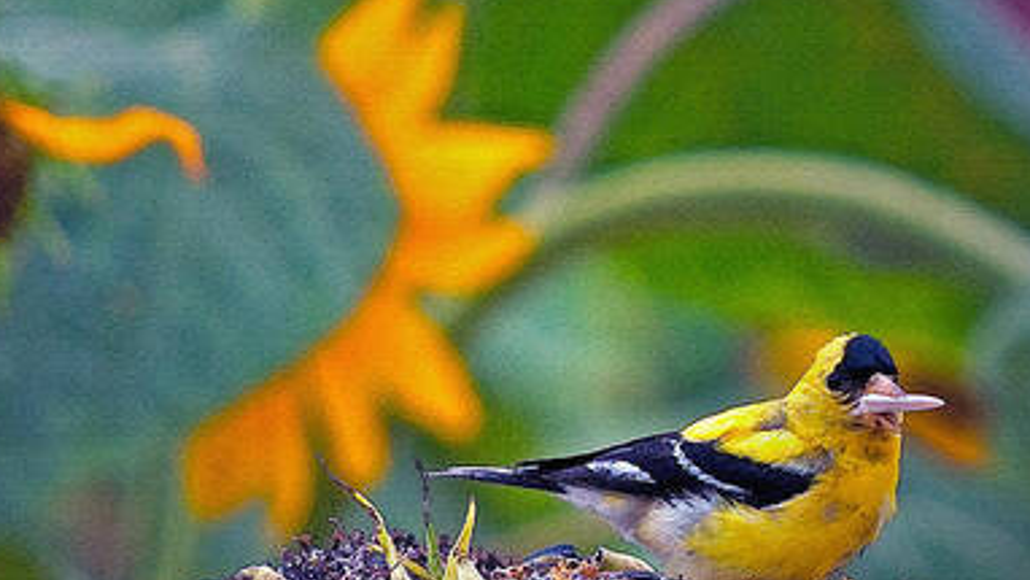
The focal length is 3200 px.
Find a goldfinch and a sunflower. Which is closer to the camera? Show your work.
Goldfinch: pixel (750, 476), depth ≈ 72.1 cm
Sunflower: pixel (416, 265), depth ≈ 103.1 cm
Depths: 72.1 < 103.1
Answer: goldfinch
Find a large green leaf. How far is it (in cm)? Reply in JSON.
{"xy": [103, 303], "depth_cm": 100.5}
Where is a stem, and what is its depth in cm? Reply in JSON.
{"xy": [767, 200], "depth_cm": 104.7}
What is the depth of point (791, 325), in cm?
106.9
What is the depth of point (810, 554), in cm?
70.4
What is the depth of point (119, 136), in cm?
99.7
